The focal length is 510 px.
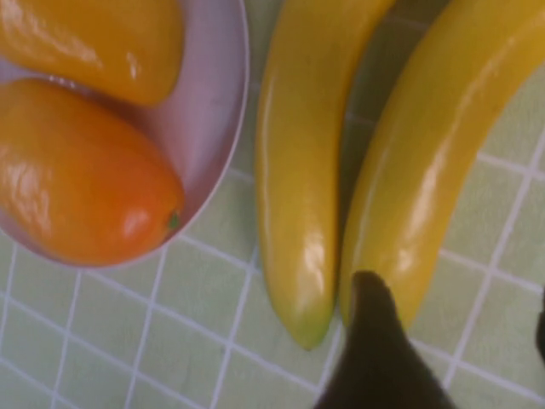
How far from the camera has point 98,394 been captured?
0.923 feet

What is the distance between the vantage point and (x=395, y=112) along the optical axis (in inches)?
7.11

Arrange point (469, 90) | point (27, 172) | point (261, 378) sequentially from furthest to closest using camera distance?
point (261, 378) → point (27, 172) → point (469, 90)

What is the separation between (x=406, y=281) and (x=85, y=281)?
0.171m

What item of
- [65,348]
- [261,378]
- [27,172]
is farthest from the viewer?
[65,348]

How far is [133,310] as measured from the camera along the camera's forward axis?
26.7cm

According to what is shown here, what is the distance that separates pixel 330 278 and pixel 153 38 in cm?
12.2

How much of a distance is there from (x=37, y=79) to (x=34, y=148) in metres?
0.043

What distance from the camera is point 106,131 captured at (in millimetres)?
213

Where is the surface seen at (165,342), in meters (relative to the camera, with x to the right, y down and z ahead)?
(-0.051, 0.067, 0.262)

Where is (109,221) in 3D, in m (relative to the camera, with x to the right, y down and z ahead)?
(-0.062, 0.005, 0.206)

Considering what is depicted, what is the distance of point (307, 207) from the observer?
19.7 cm

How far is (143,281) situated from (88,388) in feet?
0.244

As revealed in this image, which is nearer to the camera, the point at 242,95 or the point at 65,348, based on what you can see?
the point at 242,95

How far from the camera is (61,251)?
8.53 inches

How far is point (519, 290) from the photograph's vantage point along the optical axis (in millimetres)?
198

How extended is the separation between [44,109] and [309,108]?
0.348 feet

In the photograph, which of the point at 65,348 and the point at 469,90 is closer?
the point at 469,90

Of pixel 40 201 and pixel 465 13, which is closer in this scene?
pixel 465 13

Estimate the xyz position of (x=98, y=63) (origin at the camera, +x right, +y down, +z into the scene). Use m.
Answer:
(-0.067, -0.059, 0.206)

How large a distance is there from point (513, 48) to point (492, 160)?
4.9 centimetres

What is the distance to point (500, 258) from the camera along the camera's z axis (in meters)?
0.200

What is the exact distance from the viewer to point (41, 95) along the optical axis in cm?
21.3
